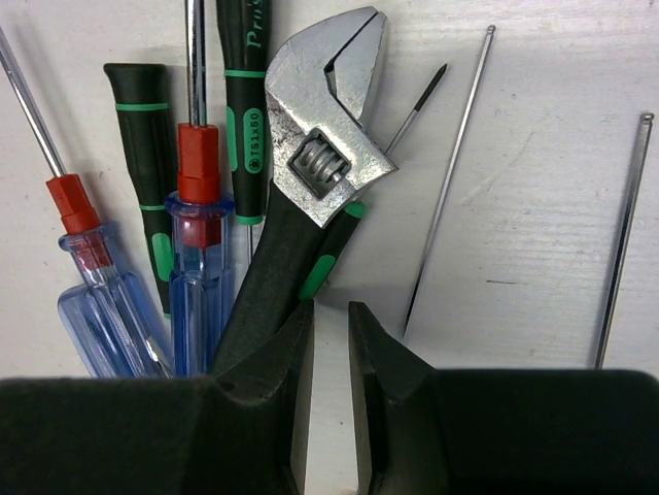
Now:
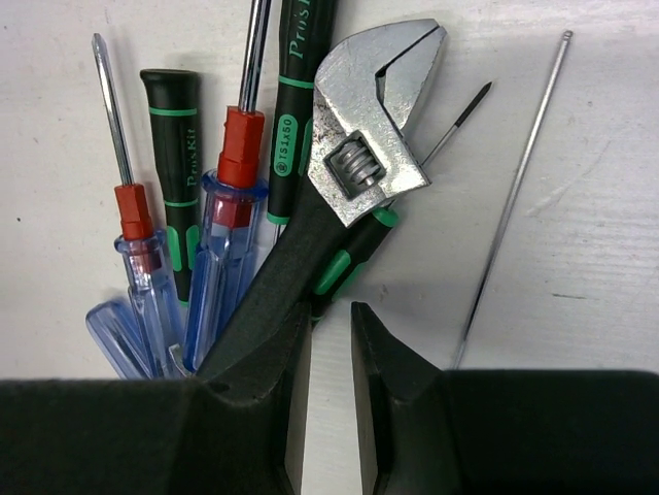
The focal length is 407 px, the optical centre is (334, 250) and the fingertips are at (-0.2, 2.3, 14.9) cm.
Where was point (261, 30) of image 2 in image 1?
[199, 26]
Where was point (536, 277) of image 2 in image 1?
[471, 265]
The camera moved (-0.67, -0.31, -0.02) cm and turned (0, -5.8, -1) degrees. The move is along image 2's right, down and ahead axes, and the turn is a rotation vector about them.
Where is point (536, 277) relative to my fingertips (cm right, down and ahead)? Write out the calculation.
Same point in image 1: (471, 265)
Lens distortion: small, but the point shifts too little to triangulate reliably
Estimated depth: about 13.5 cm
Right of the camera = (x - centre x) * depth / focal length = (536 - 334) * 13.5 / 407 = 6.7 cm
Down from the camera = (y - centre y) * depth / focal length = (277 - 250) * 13.5 / 407 = 0.9 cm
From the fingertips = (right, down, depth) - fingertips = (6.7, 0.9, 13.5) - (-0.2, 2.3, 14.9) = (6.9, -1.4, -1.4) cm
If I closed now, would that point be between the fingertips? no
